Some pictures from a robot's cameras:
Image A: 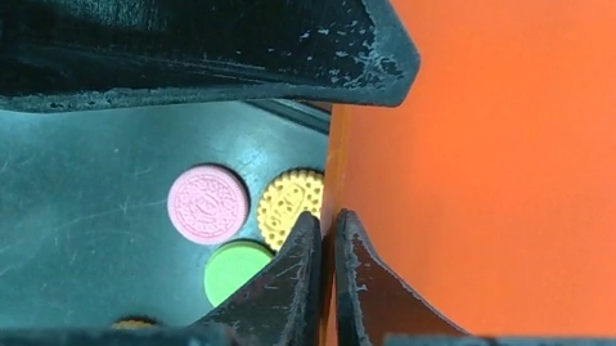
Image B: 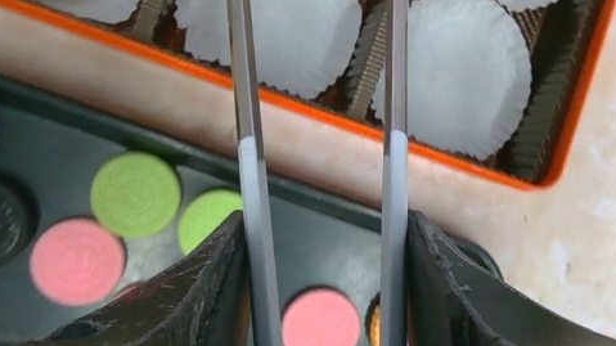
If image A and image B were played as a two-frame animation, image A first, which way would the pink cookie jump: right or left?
Left
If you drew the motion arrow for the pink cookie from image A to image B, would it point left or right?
Left
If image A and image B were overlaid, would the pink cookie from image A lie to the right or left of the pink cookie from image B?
Right
